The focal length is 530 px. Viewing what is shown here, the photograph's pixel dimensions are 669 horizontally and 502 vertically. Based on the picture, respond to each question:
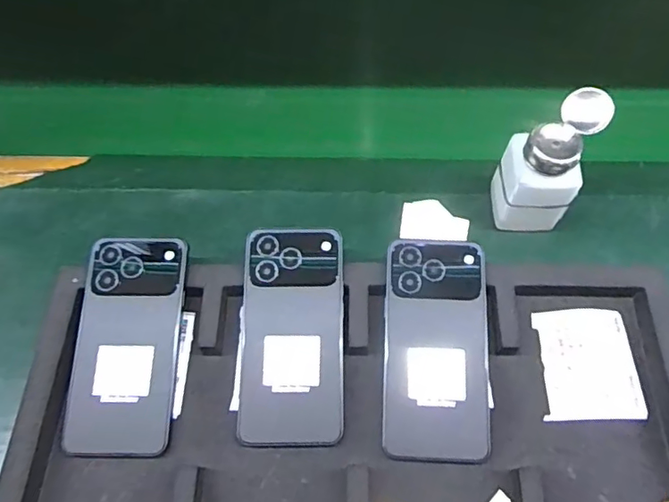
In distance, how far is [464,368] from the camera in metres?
0.387

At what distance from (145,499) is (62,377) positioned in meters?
0.108

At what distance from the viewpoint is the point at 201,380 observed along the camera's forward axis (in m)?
0.411

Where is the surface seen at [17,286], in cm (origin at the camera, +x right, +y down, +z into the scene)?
(-26.6, 3.0, 45.7)

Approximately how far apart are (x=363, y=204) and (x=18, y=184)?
32.5 centimetres

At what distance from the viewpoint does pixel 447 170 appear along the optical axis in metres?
0.484

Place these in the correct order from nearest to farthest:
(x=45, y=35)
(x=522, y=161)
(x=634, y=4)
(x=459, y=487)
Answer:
(x=459, y=487), (x=522, y=161), (x=634, y=4), (x=45, y=35)

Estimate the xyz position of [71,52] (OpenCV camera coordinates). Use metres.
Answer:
(-0.449, -0.341, 0.928)

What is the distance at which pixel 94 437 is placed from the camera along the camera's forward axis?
383 millimetres

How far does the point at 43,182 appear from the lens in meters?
0.508

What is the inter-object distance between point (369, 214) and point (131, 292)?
20.9 cm

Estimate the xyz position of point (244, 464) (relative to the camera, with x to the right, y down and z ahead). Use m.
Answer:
(-0.064, 0.152, 0.381)

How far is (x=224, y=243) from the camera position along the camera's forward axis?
477mm

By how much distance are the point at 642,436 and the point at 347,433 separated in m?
0.215

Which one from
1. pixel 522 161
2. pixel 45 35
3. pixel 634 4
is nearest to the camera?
pixel 522 161

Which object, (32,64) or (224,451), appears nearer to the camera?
(224,451)

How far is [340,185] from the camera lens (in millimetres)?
497

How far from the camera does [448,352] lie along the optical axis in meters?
0.392

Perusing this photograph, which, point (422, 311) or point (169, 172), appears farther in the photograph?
point (169, 172)

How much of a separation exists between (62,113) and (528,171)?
0.464m

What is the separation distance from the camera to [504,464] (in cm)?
37.2

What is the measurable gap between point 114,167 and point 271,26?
1.308 ft

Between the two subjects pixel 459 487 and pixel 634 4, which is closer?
pixel 459 487
